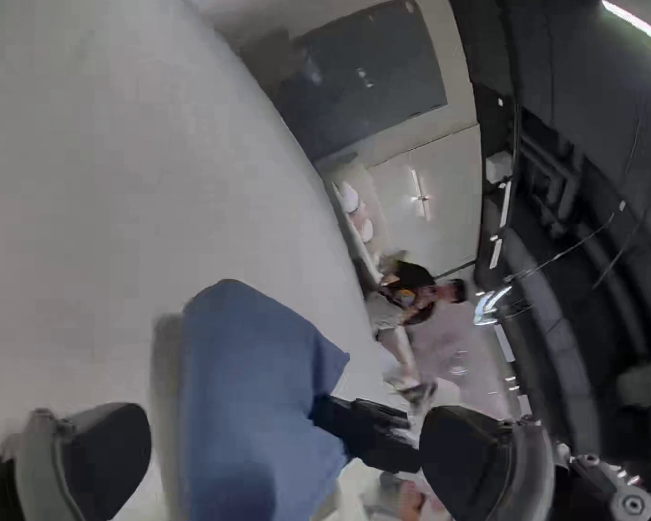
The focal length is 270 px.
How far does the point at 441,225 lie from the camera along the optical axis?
4.591m

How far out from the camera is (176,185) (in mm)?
204

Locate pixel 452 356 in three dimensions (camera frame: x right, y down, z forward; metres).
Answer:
(3.630, 2.566, 6.623)

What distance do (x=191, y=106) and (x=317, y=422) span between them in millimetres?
421

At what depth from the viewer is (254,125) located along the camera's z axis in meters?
0.582

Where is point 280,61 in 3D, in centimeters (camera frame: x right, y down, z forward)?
(-26.5, -141.6, 152.5)

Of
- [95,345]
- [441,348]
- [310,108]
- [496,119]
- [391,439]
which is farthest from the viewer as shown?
[441,348]

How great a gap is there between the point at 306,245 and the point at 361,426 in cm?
39.5

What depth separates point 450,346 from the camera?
6.745 metres

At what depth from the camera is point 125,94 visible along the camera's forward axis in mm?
170

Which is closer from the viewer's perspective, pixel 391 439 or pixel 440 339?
pixel 391 439

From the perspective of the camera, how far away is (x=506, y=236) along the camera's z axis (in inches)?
157.28

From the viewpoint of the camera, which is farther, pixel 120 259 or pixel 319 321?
pixel 319 321

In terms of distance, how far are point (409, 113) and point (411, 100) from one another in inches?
6.80

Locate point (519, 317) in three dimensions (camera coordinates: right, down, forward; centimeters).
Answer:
(360.1, 93.3, 400.0)

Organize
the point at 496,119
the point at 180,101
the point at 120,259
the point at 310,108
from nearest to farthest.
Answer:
the point at 120,259, the point at 180,101, the point at 310,108, the point at 496,119

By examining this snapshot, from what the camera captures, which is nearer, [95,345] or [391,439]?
[95,345]

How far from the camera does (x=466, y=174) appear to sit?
148.64 inches

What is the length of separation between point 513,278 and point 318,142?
3.429 meters

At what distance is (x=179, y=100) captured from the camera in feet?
0.885

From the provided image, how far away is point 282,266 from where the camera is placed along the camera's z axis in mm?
374

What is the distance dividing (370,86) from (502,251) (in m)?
3.574

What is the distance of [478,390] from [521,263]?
12.716ft
